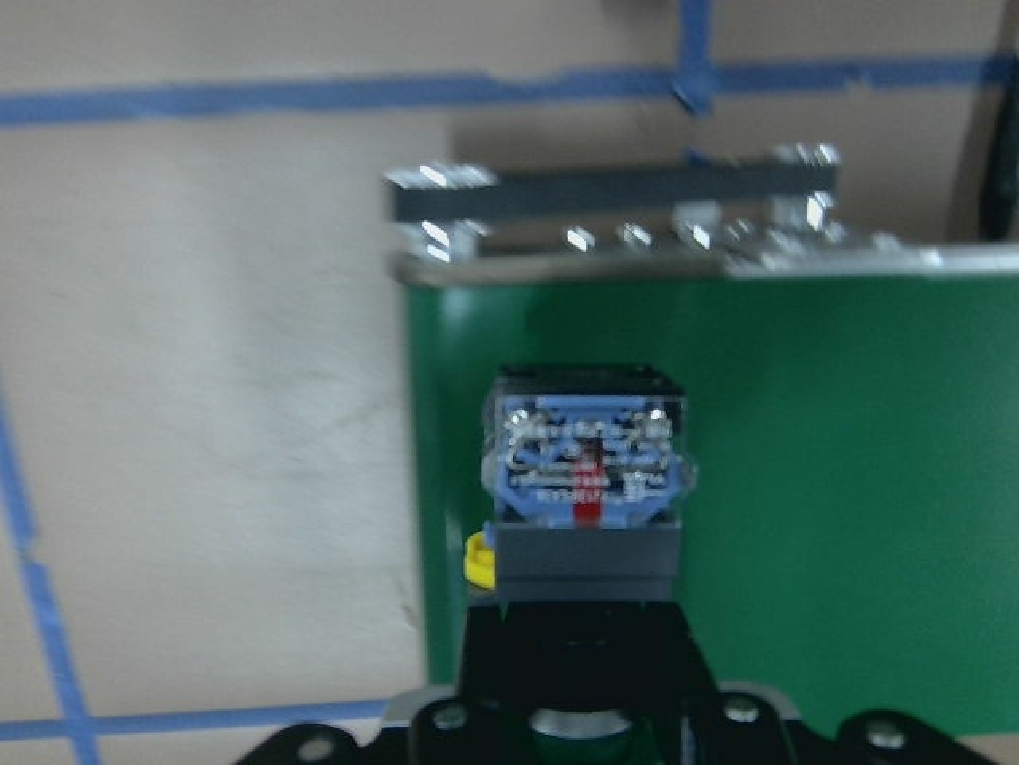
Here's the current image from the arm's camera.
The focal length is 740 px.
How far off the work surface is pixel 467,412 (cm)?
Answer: Its height is 7.4 cm.
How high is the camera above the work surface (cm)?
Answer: The camera is at 24.6 cm.
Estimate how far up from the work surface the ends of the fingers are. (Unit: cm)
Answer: I'd estimate 11.5 cm.
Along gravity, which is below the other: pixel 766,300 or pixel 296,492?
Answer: Pixel 296,492 is lower.
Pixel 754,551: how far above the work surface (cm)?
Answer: It's 7.4 cm up.
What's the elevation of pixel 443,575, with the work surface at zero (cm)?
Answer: It's 7.3 cm up.
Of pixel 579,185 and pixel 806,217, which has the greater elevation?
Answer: Pixel 579,185 is higher.
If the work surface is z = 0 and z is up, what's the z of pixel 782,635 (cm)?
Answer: It's 7.5 cm up.
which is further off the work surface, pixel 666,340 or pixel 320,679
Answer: Pixel 666,340 is higher.
